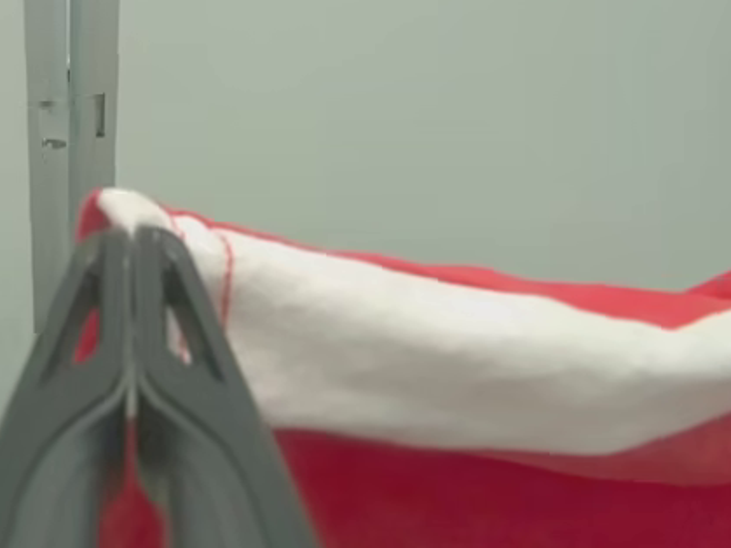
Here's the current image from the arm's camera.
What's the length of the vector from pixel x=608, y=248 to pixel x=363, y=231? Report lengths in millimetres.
305
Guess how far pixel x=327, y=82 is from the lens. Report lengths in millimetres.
727
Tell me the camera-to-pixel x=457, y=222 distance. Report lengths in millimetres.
870
